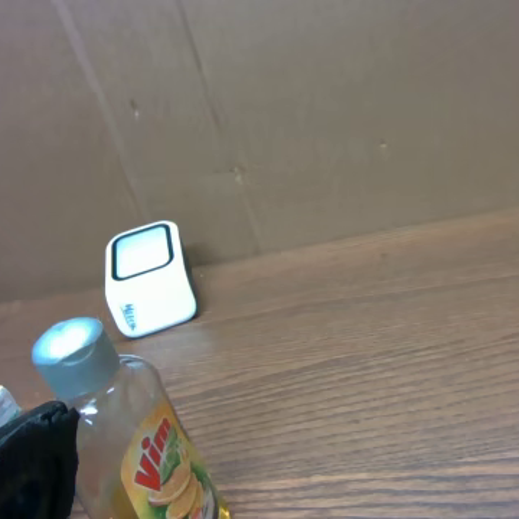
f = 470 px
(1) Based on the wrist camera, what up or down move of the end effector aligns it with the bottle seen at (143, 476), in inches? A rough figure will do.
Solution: 5 inches down
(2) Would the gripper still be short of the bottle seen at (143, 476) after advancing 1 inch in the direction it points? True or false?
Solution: true
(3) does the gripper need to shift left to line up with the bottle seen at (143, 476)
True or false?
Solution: true
